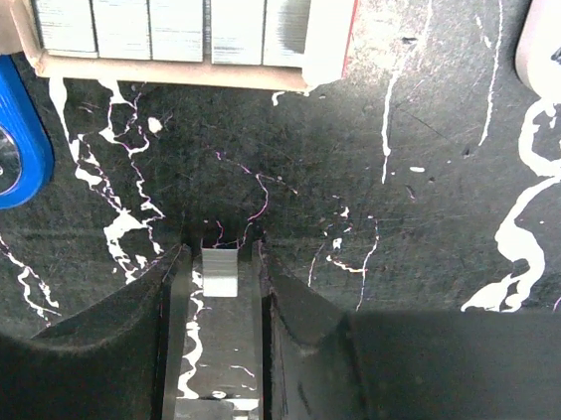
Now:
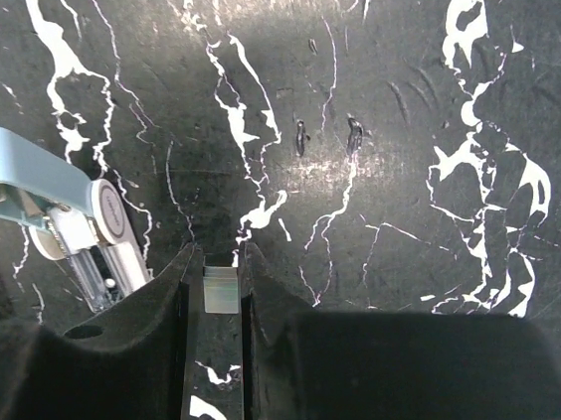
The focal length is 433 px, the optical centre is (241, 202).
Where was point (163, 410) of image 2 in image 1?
on the gripper
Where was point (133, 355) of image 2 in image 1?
on the gripper
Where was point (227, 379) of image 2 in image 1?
out of view
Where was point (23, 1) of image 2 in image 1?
out of view
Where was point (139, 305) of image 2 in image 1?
on the gripper
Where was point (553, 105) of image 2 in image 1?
out of view
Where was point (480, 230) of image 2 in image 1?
out of view
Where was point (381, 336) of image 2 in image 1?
on the gripper
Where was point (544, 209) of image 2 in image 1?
out of view
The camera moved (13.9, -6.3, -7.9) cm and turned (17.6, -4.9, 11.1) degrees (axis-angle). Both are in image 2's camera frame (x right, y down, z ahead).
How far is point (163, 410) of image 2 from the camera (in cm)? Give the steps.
Match in image 1: it moves with the camera, so can't triangulate
Estimated depth ≈ 8.2 cm
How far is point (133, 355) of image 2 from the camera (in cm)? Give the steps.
Match in image 1: it moves with the camera, so can't triangulate
Estimated depth ≈ 6.0 cm
